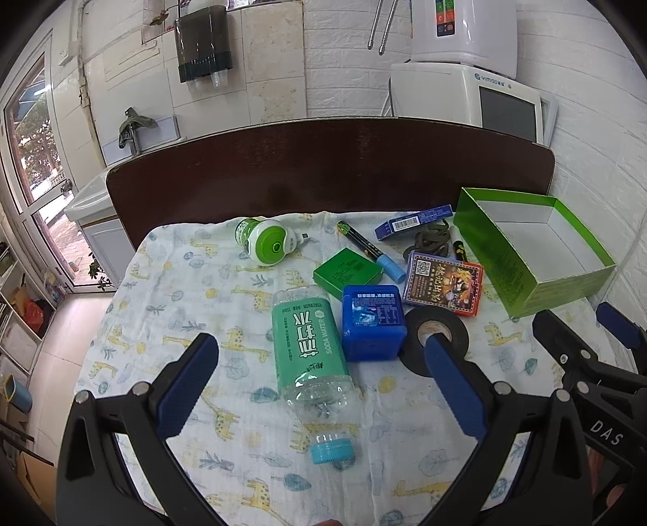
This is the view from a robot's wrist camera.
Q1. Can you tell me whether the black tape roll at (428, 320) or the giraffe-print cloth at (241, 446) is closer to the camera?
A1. The giraffe-print cloth is closer.

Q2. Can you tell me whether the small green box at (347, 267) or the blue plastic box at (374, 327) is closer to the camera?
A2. The blue plastic box is closer.

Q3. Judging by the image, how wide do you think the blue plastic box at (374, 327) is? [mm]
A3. Maybe 53 millimeters.

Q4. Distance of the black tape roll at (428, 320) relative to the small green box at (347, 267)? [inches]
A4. About 4.4 inches.

